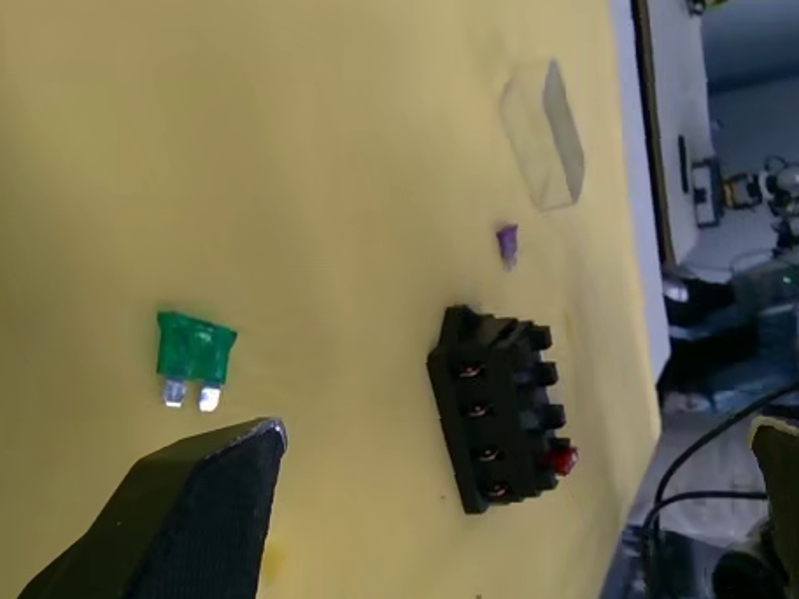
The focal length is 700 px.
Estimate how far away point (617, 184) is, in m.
0.53
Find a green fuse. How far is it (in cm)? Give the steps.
Position in the image: (191, 351)
Edges: (158, 357), (228, 365)
Span in the image = √((228 − 158)² + (365 − 357)²) = 70 px
Physical span ≈ 1.5 cm
Distance = focal length × physical span ÷ span in the image = 700 × 1.5 ÷ 70 = 15.0 cm
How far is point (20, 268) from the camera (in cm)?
11.8
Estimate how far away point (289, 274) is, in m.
0.18
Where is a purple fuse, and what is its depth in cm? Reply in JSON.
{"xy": [507, 244], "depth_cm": 31.1}
